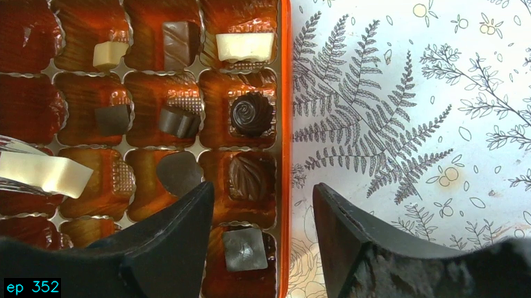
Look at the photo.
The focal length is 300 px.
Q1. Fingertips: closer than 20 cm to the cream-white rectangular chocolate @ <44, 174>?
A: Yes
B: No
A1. A

